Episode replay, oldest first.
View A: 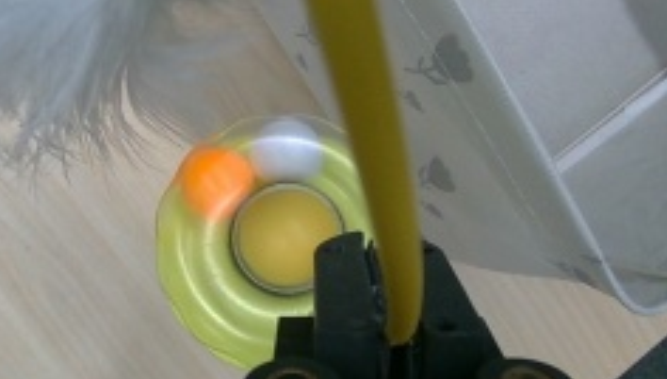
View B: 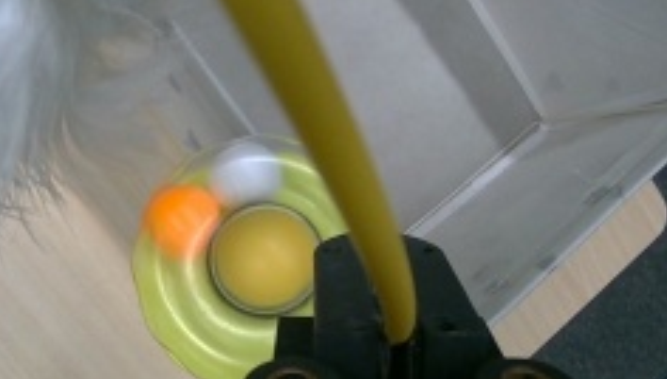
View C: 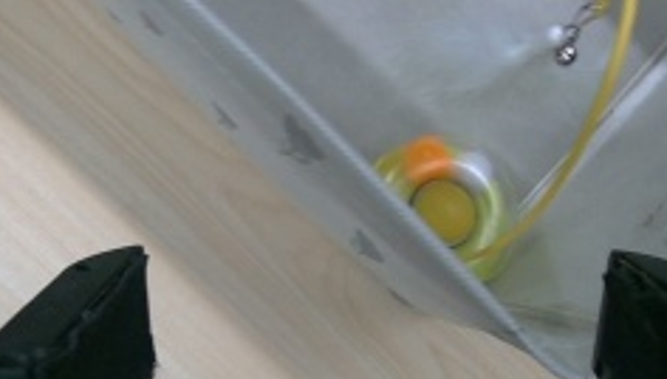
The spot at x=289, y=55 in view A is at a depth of 16 inches.
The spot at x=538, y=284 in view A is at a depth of 17 inches.
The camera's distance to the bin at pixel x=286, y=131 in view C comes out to 8 inches.
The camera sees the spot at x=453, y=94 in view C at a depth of 15 inches.
